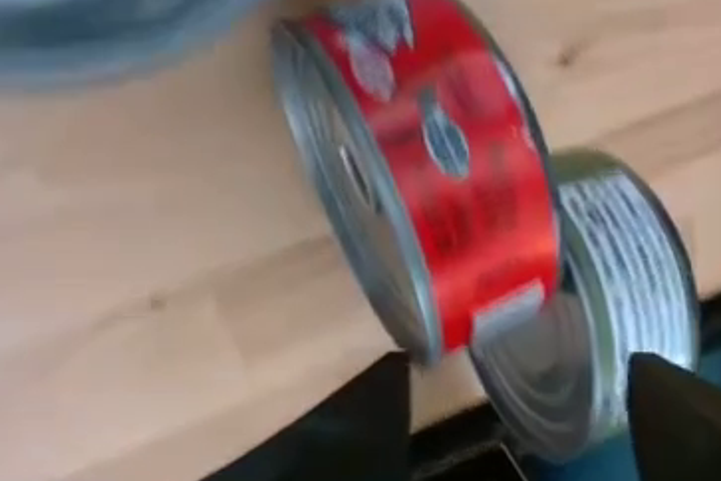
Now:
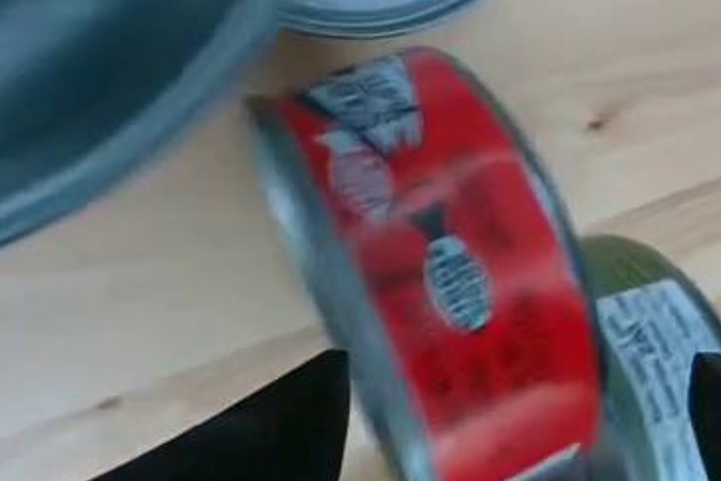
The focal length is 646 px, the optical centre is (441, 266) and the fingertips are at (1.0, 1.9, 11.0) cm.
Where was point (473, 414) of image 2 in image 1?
[459, 249]
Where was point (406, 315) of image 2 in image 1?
[408, 168]
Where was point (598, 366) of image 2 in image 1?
[556, 221]
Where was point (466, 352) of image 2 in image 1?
[454, 195]
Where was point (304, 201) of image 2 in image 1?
[326, 96]
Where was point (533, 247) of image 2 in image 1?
[502, 119]
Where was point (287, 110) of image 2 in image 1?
[312, 25]
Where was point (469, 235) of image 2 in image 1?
[454, 111]
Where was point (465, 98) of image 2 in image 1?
[449, 13]
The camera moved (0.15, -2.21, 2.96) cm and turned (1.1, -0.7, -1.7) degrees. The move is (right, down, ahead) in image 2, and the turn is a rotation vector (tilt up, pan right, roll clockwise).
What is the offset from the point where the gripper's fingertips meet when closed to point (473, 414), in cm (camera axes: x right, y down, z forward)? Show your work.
Same point in image 1: (459, 249)
Lens distortion: small
Without the rotation = (459, 249) rotated by (-1.1, 0.7, 1.7) degrees = (467, 262)
Shift in y = 262 - 414 = -152 px
Pixels from centre = 262 - 266 = -4 px
Depth = (focal length * move down - pixels from centre * move ahead) / shift = (646 * (-2.21) - (-4) * 2.96) / (-152) = (-1427.66 - (-11.84)) / (-152) = -1415.82 / (-152) = 9.3 cm
Right of the camera = (x - centre x) * depth / focal length = (473 - 441) * 9.3 / 646 = 0.5 cm
Down from the camera = (y - centre y) * depth / focal length = (414 - 266) * 9.3 / 646 = 2.1 cm
Offset = (right, down, depth) - fingertips = (0.5, 2.1, 9.3) - (1.0, 1.9, 11.0) = (-0.5, 0.2, -1.7) cm
Between the fingers? yes
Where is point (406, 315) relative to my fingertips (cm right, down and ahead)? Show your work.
Same point in image 1: (408, 168)
Lens distortion: small
Without the rotation = (408, 168) rotated by (-1.1, 0.7, 1.7) degrees = (419, 180)
Shift in y = 180 - 315 = -135 px
Pixels from centre = 180 - 266 = -86 px
Depth = (focal length * move down - pixels from centre * move ahead) / shift = (646 * (-2.21) - (-86) * 2.96) / (-135) = (-1427.66 - (-254.56)) / (-135) = -1173.1 / (-135) = 8.7 cm
Right of the camera = (x - centre x) * depth / focal length = (406 - 441) * 8.7 / 646 = -0.5 cm
Down from the camera = (y - centre y) * depth / focal length = (315 - 266) * 8.7 / 646 = 0.7 cm
Offset = (right, down, depth) - fingertips = (-0.5, 0.7, 8.7) - (1.0, 1.9, 11.0) = (-1.5, -1.2, -2.3) cm
Between the fingers? no
